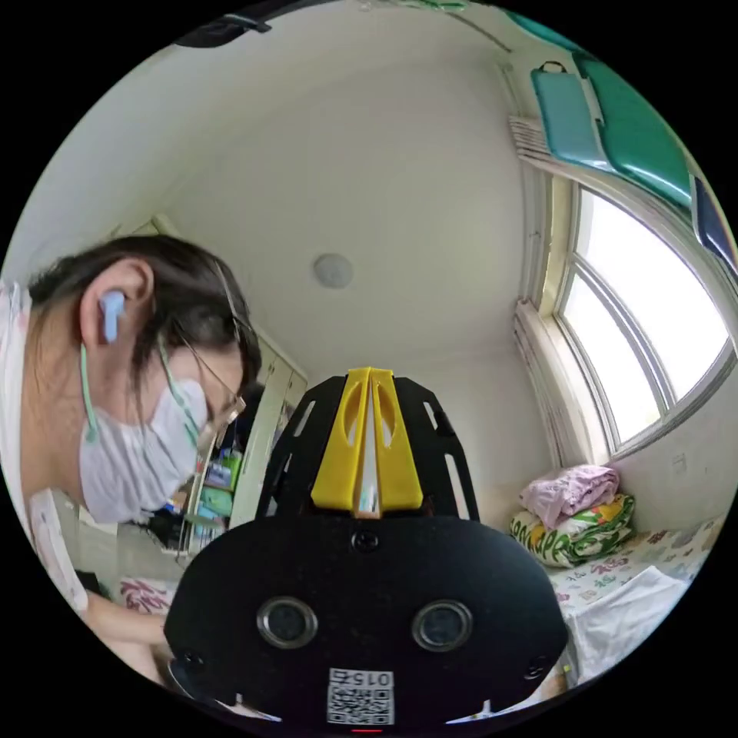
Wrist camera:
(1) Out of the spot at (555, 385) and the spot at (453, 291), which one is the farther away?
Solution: spot at (453, 291)
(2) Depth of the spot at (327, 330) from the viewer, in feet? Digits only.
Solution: 15.6
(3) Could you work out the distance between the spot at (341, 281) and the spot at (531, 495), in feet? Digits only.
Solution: 14.9
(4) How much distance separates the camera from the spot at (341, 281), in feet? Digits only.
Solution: 12.3
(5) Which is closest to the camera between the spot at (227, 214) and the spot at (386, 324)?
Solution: spot at (227, 214)
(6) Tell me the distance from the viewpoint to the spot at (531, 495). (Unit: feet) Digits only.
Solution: 6.8
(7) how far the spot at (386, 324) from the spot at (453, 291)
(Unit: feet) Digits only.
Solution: 5.1
